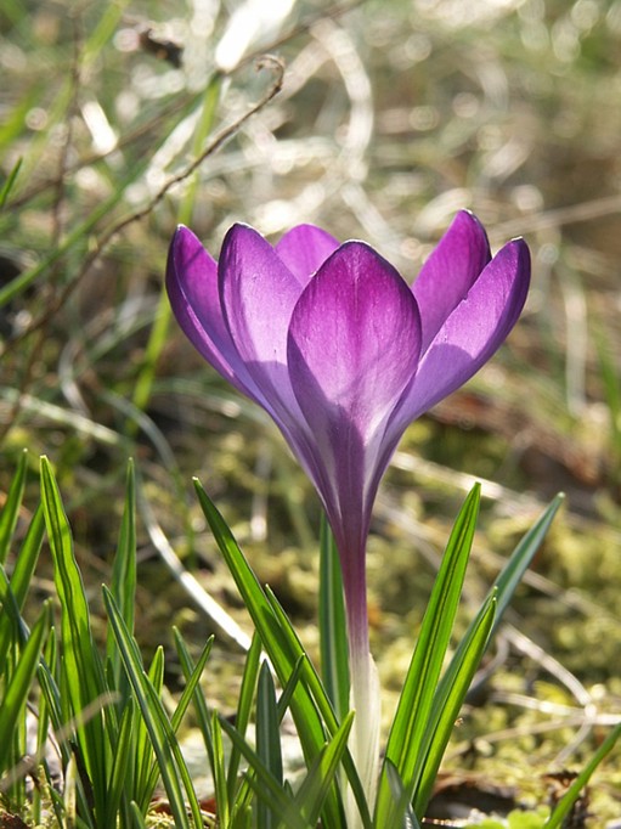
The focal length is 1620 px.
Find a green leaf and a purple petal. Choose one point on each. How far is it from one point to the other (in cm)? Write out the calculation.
Green leaf: at (75, 639), depth ~ 24.0 cm
Purple petal: at (351, 373), depth ~ 23.1 cm
Gap in the image plane ~ 5.6 cm
Depth gap = 24.0 - 23.1 = 0.9 cm
Distance = sqrt(gap in the image plane**2 + depth gap**2) = sqrt(5.6**2 + 0.9**2) = 5.7 cm
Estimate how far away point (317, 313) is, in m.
0.225
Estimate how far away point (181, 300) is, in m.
0.242
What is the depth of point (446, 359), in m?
0.235
